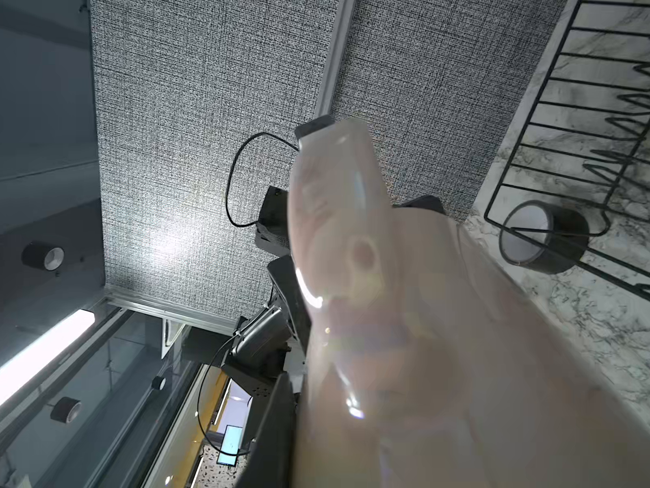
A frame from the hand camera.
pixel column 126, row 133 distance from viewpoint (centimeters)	65
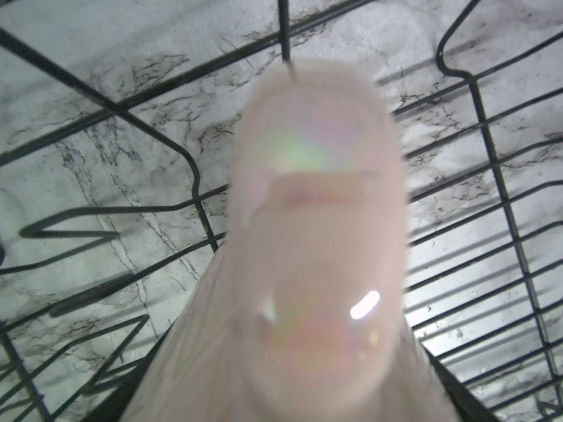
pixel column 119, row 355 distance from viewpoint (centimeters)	17
